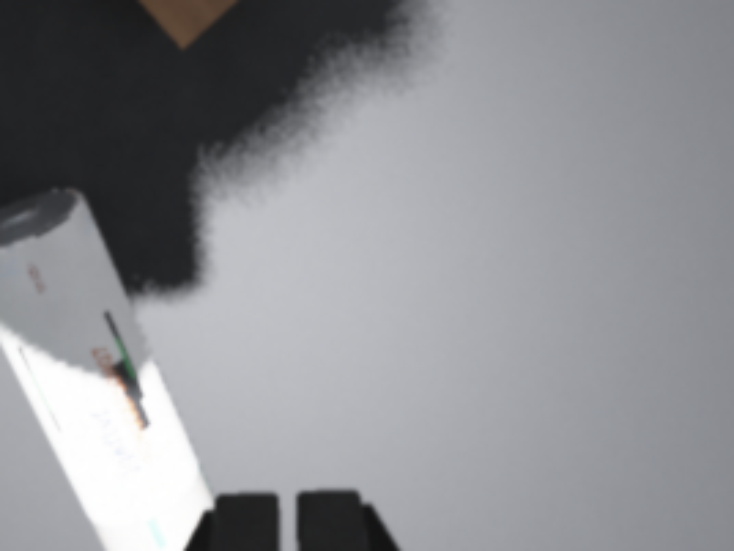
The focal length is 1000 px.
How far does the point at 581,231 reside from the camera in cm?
17.4

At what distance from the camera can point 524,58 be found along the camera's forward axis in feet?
0.519

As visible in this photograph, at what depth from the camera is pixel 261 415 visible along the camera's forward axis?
16.7cm

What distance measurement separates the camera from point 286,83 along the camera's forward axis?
5.79 inches

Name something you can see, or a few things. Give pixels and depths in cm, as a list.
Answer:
- battery (89, 379): 13.5 cm

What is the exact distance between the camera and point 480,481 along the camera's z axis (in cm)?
18.7

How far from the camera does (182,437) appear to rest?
0.150 metres

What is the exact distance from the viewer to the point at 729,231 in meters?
0.184

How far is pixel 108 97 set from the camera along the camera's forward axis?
13.9cm
